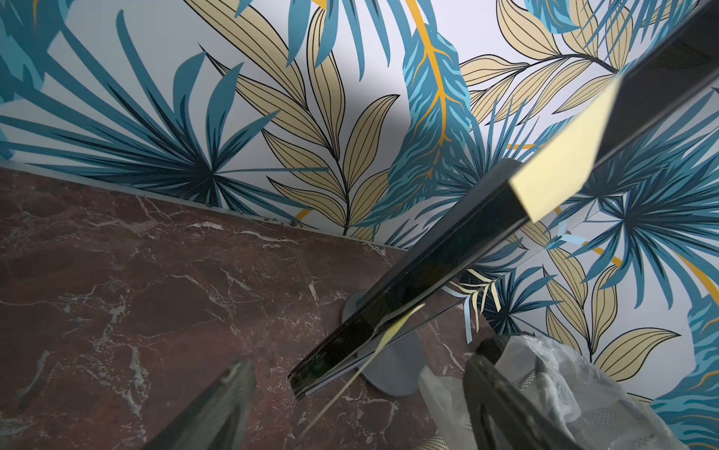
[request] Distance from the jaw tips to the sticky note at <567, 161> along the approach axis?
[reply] 0.5 inches.
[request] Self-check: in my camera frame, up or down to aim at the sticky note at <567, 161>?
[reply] Up.
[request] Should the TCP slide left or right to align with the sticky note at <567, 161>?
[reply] Right.
